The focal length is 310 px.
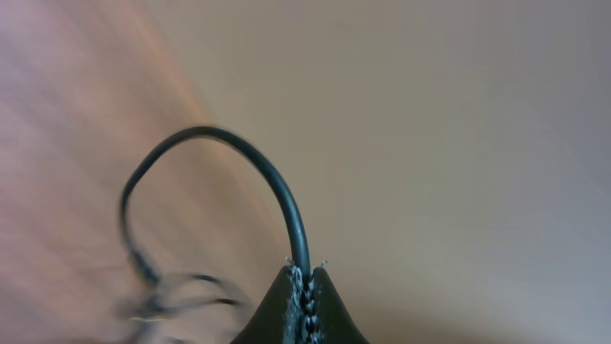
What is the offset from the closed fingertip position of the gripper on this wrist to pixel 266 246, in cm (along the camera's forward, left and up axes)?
(64.9, 9.3, -14.2)

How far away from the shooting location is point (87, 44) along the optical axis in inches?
17.50

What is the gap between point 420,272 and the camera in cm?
67.4

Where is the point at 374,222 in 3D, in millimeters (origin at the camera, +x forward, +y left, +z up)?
(628, -139, -99)

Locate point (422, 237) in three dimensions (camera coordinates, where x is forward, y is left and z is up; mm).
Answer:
(614, -231, -128)

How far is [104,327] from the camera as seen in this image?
40.5 cm

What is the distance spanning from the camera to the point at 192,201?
0.57 metres

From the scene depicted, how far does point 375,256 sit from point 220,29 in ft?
1.78

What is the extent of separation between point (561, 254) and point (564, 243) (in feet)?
0.09

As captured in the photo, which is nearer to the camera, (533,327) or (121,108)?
(121,108)

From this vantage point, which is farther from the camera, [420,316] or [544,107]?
[420,316]

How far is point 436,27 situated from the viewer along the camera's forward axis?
0.40 meters

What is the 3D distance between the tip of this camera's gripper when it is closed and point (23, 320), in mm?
411

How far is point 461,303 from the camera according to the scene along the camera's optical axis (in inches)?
27.50

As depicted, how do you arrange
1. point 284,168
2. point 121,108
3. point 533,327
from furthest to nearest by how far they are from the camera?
point 533,327 > point 284,168 > point 121,108

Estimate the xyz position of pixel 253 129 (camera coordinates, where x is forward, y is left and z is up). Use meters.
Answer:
(0.573, 0.097, 0.080)

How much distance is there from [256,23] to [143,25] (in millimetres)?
202

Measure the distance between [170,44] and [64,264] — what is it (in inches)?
14.17

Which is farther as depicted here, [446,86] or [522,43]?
[446,86]

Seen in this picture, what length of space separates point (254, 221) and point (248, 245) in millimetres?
58

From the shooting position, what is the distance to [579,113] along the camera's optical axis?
414mm

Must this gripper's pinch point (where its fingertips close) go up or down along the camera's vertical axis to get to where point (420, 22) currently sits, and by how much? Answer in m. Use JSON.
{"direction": "up", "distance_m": 0.227}

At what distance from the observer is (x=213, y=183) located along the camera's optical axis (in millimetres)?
624

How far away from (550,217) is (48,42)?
794 mm

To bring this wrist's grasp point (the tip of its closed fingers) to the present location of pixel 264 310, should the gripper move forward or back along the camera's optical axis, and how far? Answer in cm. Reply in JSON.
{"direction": "back", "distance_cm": 2.9}

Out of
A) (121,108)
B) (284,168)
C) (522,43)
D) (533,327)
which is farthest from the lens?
(533,327)

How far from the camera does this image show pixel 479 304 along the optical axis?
683 millimetres
